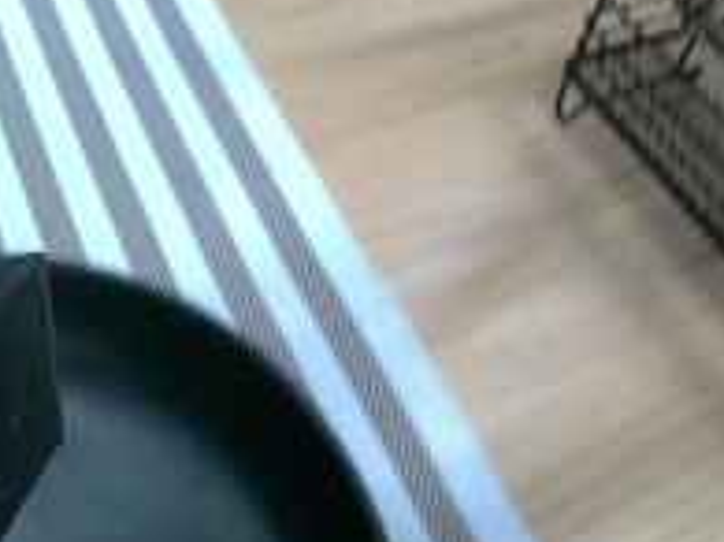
(1) What is the depth value of the point at (647, 503)? I need it in cm. Number only.
Solution: 23.3
(2) What is the depth value of the point at (529, 373)? I need it in cm. Number only.
Solution: 25.0
(3) What is the depth value of the point at (68, 332)? I need it in cm. Number only.
Solution: 21.9
